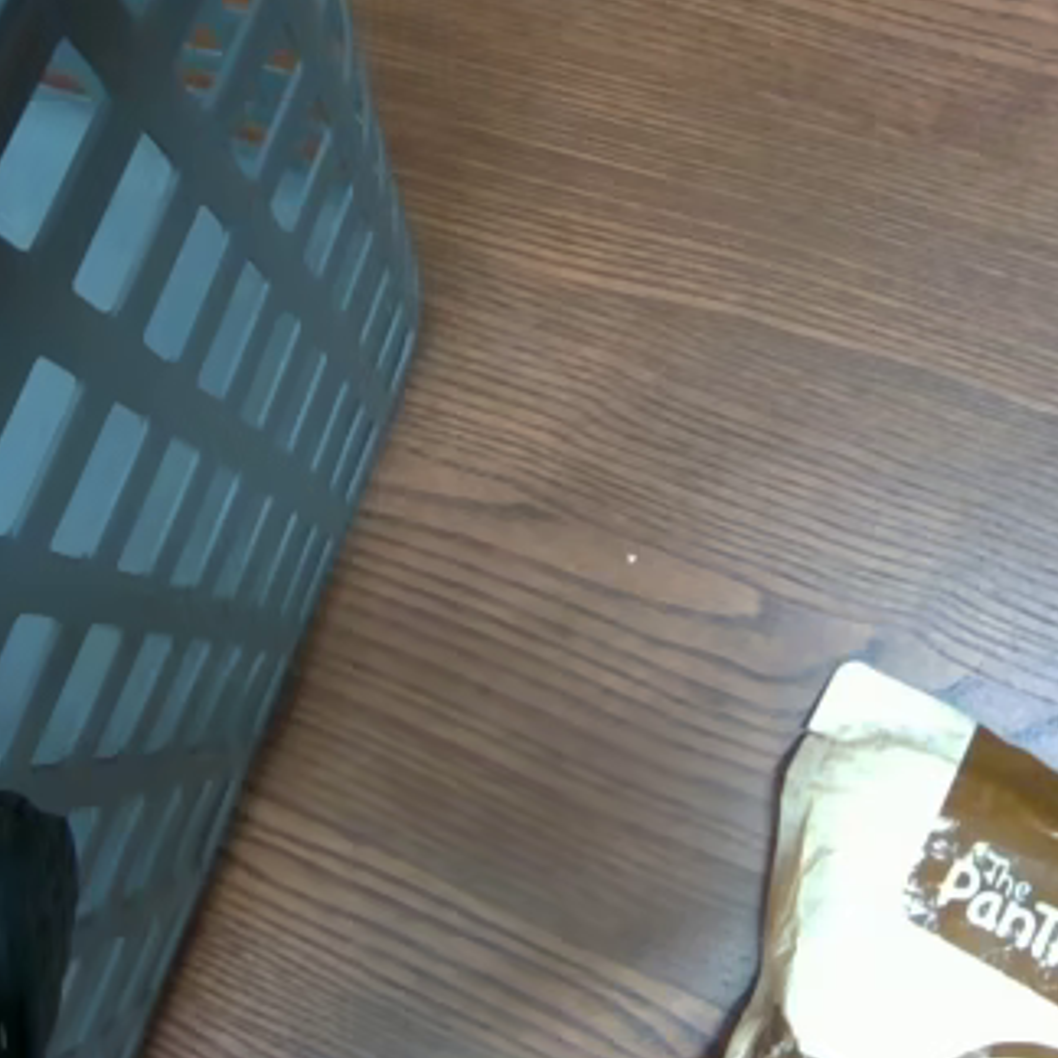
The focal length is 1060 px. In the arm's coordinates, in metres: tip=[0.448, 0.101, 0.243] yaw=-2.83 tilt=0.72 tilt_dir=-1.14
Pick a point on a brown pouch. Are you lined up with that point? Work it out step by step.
Brown pouch: at (922, 964)
Spot straight below the gripper: (634, 792)
Gap right in the picture ~ 0.079 m
Gap up in the picture ~ -0.043 m
Picture right, in the arm's axes = (cos(yaw), sin(yaw)) = (cos(-2.83), sin(-2.83)) = (-0.952, -0.307)
Picture up, in the arm's axes = (-sin(yaw), cos(yaw)) = (0.307, -0.952)
Move = gap right * picture right + gap up * picture up = 0.079 * (-0.952, -0.307) + (-0.043) * (0.307, -0.952) = (-0.088, 0.017) m
Goal = tip + move = (0.448, 0.101) + (-0.088, 0.017) = (0.360, 0.118) m
Distance to move = sqrt((-0.088)**2 + 0.017**2) = 0.090 m
Lined up (within 0.02 m)? 0.090 >= 0.02, so no
